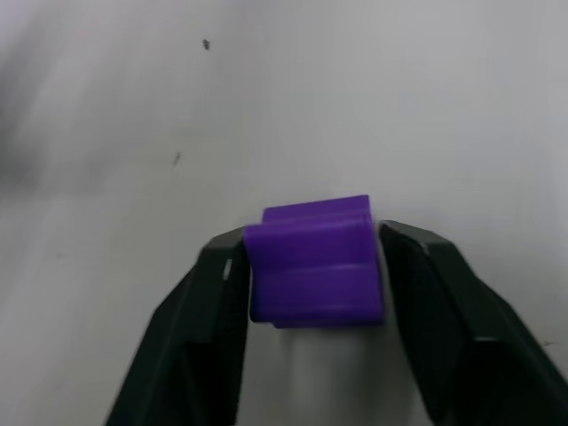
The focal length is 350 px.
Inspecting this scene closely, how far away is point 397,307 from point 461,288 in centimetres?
2.8

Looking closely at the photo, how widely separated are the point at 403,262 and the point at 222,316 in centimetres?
4.5

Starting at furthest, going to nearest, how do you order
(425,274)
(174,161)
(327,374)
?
1. (174,161)
2. (327,374)
3. (425,274)

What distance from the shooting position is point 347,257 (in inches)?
3.23

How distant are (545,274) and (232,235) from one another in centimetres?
8.2

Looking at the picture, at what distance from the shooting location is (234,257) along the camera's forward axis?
0.077 meters

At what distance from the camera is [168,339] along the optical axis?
60 millimetres

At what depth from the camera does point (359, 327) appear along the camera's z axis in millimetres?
96

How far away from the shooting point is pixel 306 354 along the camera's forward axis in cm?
9.7

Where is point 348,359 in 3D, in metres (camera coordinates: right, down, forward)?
(0.017, 0.041, 0.093)

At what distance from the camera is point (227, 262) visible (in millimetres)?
74

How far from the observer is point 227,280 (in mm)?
69

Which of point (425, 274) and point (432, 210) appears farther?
point (432, 210)

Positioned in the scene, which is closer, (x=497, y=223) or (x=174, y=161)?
(x=497, y=223)

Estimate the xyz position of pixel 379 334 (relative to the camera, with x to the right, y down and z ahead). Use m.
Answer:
(0.026, 0.034, 0.094)

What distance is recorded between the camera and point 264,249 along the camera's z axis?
84 millimetres

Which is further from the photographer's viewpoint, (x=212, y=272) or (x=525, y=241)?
(x=525, y=241)

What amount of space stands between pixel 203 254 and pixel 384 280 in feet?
0.169

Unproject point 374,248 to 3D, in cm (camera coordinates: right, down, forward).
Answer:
(2.1, 0.9, 8.1)

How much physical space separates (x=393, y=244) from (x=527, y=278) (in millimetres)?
38

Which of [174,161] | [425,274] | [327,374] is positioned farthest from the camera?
[174,161]

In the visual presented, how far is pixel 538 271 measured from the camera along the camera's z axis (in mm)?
91
